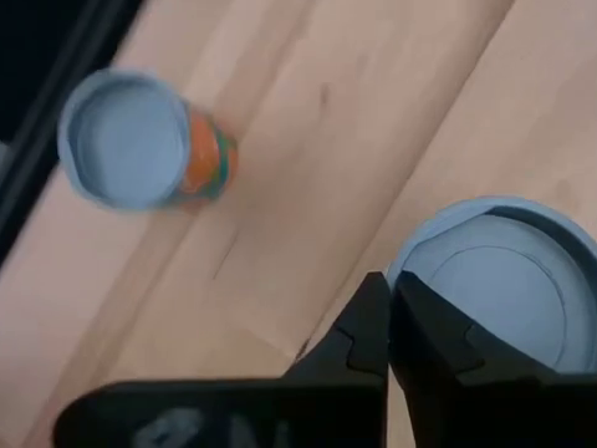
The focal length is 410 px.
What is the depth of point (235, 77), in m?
0.23
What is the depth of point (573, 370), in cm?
10.9
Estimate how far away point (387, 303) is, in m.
0.08
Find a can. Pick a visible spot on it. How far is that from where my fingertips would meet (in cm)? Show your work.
Where the fingertips would meet: at (393, 292), depth: about 10.9 cm
Can: at (147, 149), depth: about 18.3 cm
Forward = object depth - fingertip depth = 18.3 - 10.9 = 7.4 cm
Right of the fingertips: about -10.5 cm
Down from the fingertips: about -5.2 cm
Straight-line distance = sqrt(forward^2 + right^2 + down^2) = sqrt(7.4^2 + (-10.5)^2 + (-5.2)^2) = 13.9 cm
